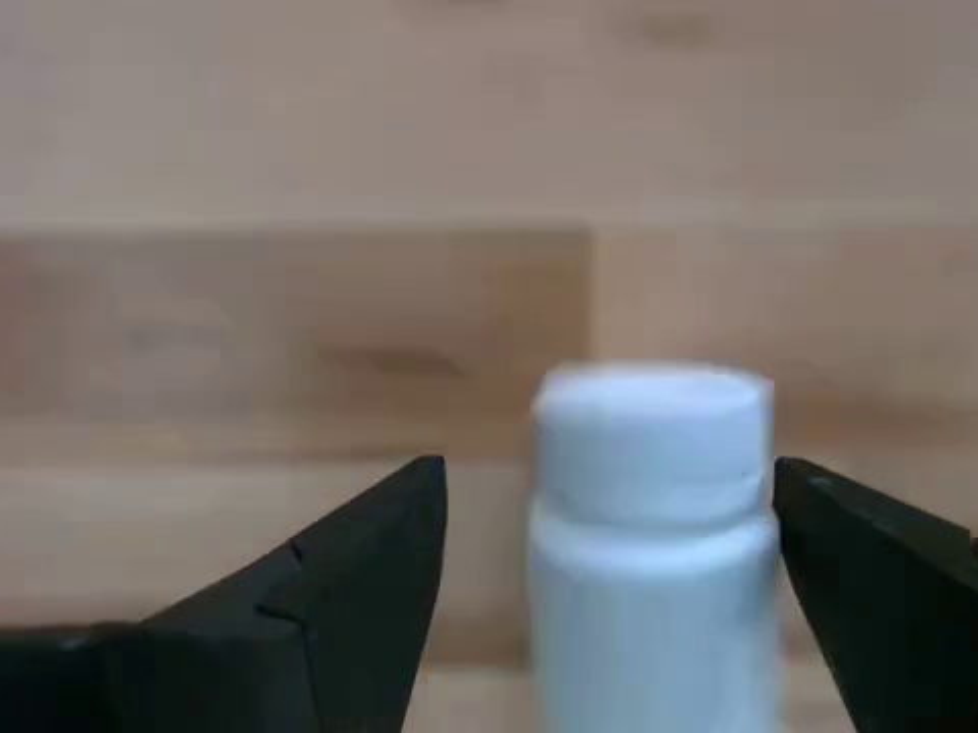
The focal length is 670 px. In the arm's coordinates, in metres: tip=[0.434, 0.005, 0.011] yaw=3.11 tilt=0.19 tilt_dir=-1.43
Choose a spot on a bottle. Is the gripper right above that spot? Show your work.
Bottle: pixel (653, 526)
Spot straight below the gripper: (622, 480)
Gap right in the image ≈ 0.004 m
Gap up in the image ≈ -0.004 m
Image right, in the arm's axes = (cos(yaw), sin(yaw)) = (cos(3.11), sin(3.11)) = (-1.000, 0.032)
Image up, in the arm's axes = (-sin(yaw), cos(yaw)) = (-0.032, -1.000)
Move = gap right × image right + gap up × image up = 0.004 × (-1.000, 0.032) + (-0.004) × (-0.032, -1.000) = (-0.004, 0.004) m
Goal = tip + move = (0.434, 0.005) + (-0.004, 0.004) = (0.430, 0.009) m
Length of the move = √((-0.004)² + 0.004²) = 0.006 m
Lined up (within 0.02 m)? 0.006 < 0.02, so yes
